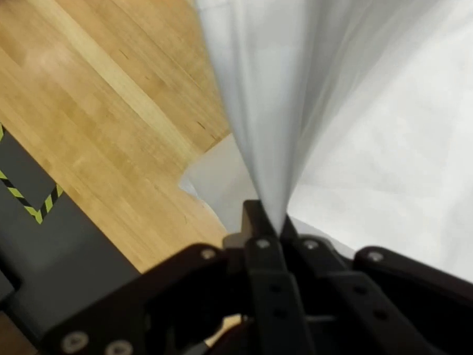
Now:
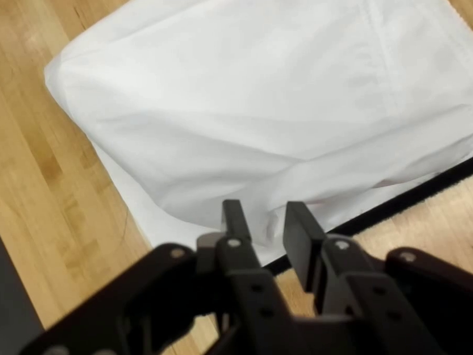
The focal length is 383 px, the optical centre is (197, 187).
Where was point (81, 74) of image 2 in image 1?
hidden
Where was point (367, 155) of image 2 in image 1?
out of view
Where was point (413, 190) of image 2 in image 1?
out of view
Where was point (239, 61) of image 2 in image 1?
[423, 185]
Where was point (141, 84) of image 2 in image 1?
[325, 218]
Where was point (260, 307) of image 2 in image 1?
on the gripper
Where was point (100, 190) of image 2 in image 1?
hidden
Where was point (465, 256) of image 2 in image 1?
out of view
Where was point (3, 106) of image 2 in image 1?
[184, 243]
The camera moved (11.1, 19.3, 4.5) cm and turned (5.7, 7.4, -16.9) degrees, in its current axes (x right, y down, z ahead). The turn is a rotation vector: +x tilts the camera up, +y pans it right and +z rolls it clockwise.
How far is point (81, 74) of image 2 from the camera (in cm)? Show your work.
Same point in image 1: hidden, so can't triangulate
Depth ≈ 35.7 cm
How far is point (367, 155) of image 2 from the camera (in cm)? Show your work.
Same point in image 1: out of view, so can't triangulate
Depth ≈ 21.8 cm
